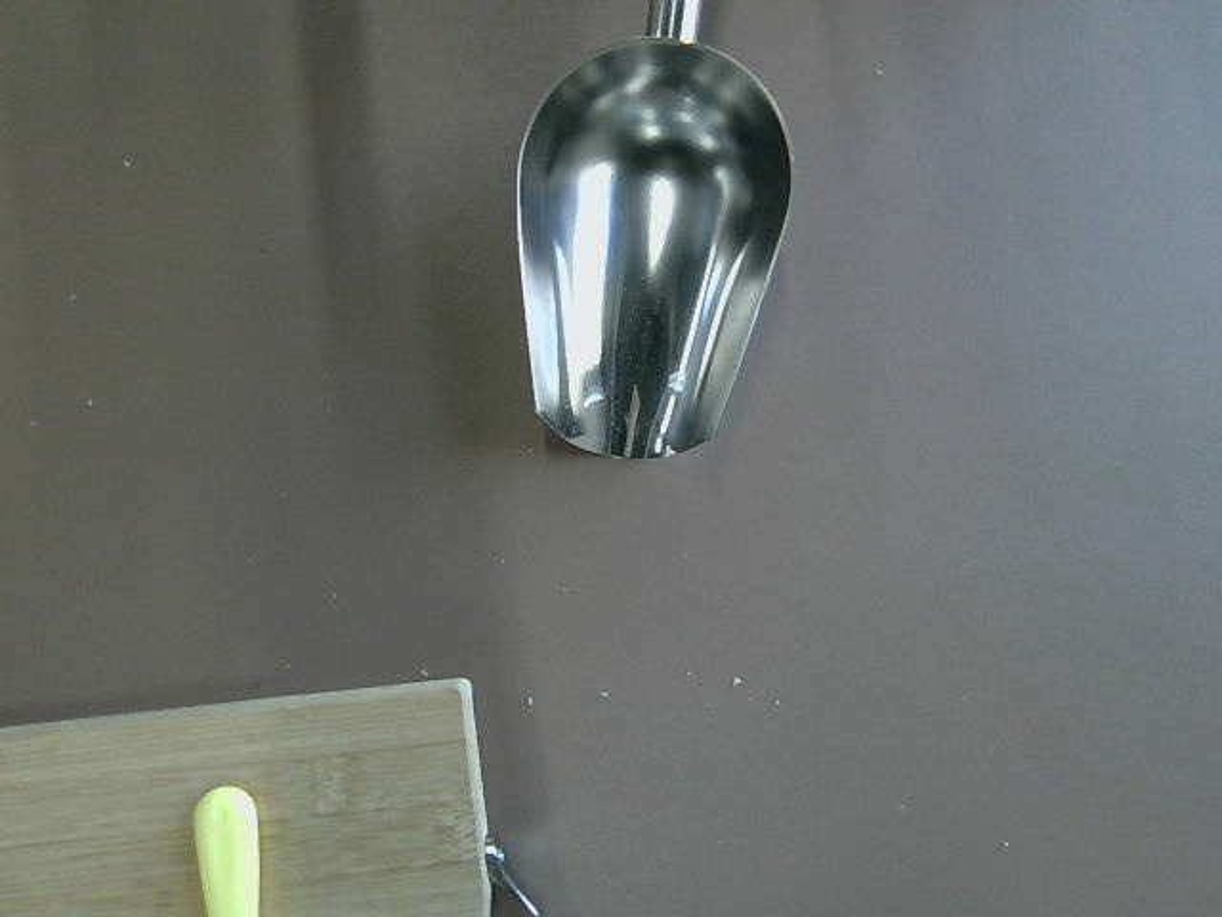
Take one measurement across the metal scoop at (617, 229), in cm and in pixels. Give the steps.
Physical size ≈ 9.3 cm
Edge pixels: (520, 229), (781, 229)
Apparent size = 781 - 520 = 261 px
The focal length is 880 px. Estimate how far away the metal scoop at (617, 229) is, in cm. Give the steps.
Depth = focal length × physical size / apparent size = 880 × 9.3 / 261 = 31.4 cm
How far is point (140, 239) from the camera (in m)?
0.349
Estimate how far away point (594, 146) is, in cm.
31.3
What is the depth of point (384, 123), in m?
0.349
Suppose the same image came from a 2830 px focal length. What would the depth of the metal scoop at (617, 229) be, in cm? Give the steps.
Depth = focal length × physical size / apparent size = 2830 × 9.3 / 261 = 100.8 cm
